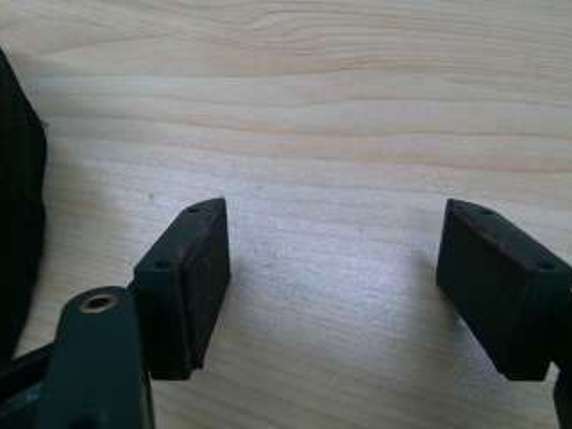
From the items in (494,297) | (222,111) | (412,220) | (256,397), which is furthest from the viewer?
(222,111)

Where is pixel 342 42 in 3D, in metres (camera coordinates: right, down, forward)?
(0.023, -0.070, 0.157)

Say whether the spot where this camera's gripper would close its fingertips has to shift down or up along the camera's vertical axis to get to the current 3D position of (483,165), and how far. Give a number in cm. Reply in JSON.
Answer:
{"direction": "up", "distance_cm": 2.3}

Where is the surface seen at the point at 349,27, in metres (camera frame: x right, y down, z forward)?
(0.027, -0.078, 0.161)

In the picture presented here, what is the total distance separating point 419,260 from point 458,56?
3.57 inches

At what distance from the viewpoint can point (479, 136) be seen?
13.3 cm

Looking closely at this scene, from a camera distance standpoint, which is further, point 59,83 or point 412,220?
point 59,83

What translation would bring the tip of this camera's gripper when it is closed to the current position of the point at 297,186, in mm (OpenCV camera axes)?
(-10, -15, 14)

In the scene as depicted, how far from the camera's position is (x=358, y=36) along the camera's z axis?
158 millimetres

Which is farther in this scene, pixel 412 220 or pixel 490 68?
pixel 490 68

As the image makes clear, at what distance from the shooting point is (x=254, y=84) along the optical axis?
0.15m

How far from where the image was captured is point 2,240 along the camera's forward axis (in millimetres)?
104

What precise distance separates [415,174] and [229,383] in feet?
0.28

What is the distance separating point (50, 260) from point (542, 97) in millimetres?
176

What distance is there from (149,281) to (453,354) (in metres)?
0.08

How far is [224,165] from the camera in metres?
0.13

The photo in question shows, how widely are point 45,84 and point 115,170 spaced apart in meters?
0.05

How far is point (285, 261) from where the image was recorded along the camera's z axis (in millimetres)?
114

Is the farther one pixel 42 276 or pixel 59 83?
pixel 59 83

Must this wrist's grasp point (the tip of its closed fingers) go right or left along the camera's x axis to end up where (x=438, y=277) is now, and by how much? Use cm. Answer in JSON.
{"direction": "right", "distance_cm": 3.0}

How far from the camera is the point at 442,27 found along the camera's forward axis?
0.523ft

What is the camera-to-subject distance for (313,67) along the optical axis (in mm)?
151

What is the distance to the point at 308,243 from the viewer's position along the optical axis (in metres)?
0.12

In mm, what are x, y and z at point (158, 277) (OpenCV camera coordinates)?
(-21, 11, 66)

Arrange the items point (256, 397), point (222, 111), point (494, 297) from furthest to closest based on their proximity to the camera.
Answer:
point (222, 111), point (256, 397), point (494, 297)

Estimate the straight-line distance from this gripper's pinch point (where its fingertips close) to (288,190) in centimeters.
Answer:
2.3

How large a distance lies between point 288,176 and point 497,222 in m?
0.07
